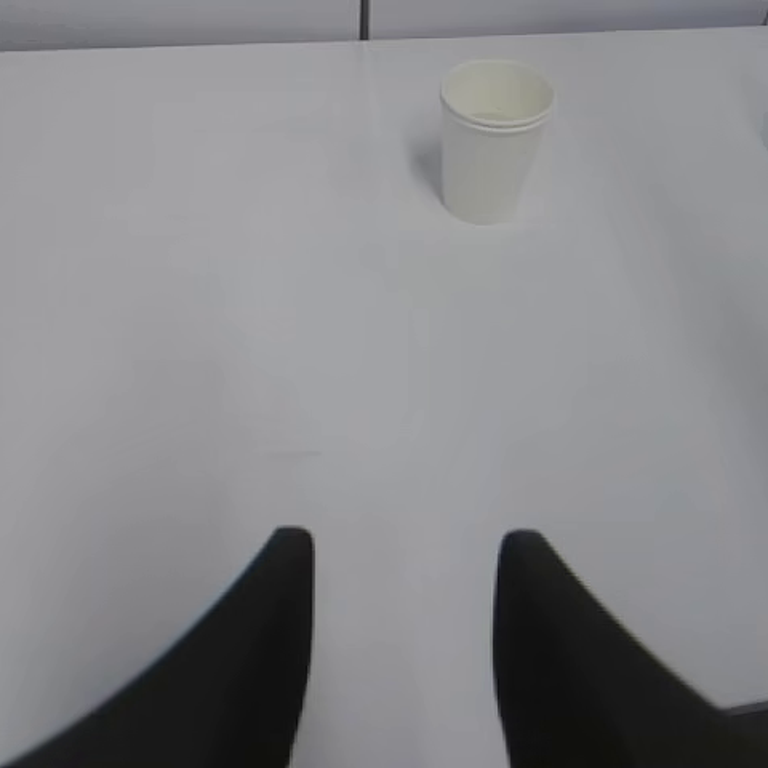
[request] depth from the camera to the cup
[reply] 0.531 metres
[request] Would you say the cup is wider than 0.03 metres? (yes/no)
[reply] Yes
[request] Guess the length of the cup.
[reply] 0.102 metres
